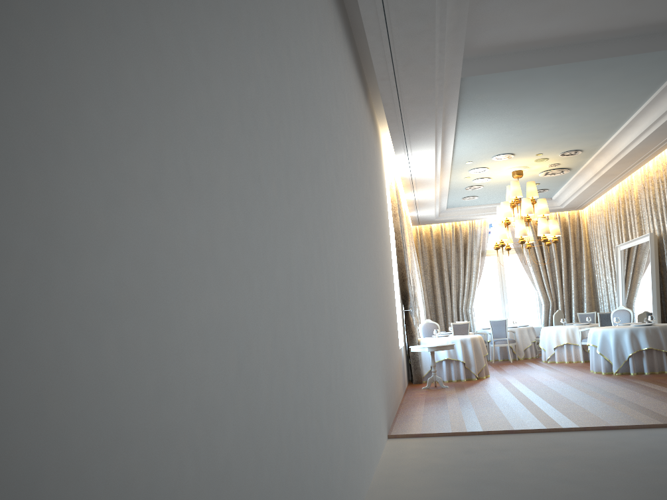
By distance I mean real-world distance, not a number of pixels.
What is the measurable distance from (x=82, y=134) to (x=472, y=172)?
1223 cm

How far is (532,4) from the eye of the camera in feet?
21.1

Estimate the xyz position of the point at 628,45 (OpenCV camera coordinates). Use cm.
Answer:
(368, -255, 735)

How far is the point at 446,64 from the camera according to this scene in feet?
23.1

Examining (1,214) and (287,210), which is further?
(287,210)

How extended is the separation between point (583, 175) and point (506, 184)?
1.73m

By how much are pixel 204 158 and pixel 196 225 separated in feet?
0.75

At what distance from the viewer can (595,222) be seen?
16385 mm

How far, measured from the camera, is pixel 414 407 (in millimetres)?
8446

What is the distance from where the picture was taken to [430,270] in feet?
58.7

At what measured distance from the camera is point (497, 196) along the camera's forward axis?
1559cm

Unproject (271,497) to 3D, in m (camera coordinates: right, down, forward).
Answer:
(-0.22, 0.88, 2.09)

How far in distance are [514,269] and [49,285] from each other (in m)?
24.3

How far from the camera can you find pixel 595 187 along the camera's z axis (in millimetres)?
14072

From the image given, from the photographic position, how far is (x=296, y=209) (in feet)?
9.68

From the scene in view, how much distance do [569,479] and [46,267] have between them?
4514 mm

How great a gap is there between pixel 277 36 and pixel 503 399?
23.4ft

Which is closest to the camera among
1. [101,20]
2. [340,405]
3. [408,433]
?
[101,20]

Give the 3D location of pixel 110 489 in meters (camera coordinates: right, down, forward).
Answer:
(-0.42, 0.45, 1.11)

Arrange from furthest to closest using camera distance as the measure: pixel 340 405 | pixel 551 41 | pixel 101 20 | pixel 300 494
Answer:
pixel 551 41
pixel 340 405
pixel 300 494
pixel 101 20

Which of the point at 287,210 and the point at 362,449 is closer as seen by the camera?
the point at 287,210

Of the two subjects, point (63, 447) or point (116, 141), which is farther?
point (116, 141)

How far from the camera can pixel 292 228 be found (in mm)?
2809
